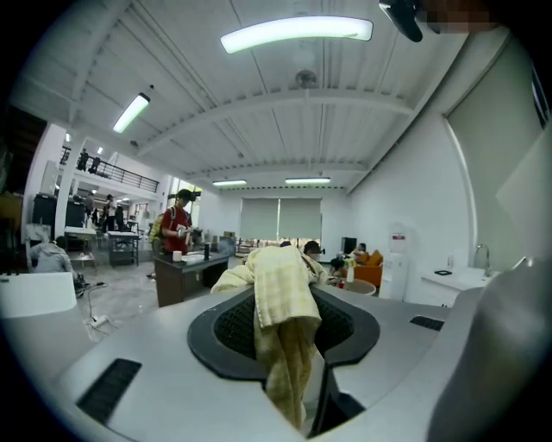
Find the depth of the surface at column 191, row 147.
93.6 inches.
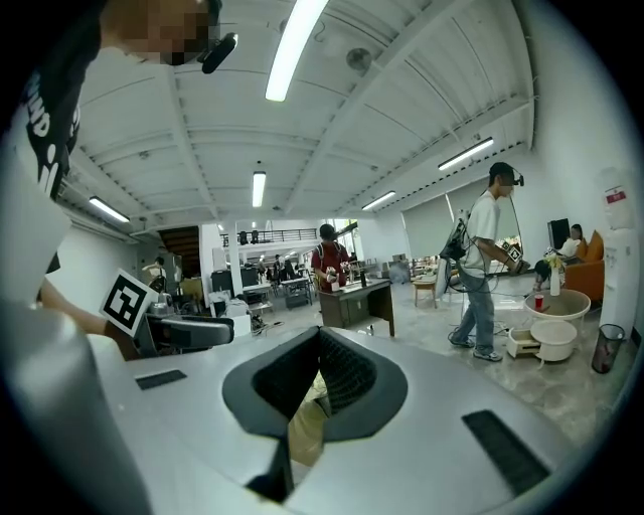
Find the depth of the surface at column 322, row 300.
68.0 inches.
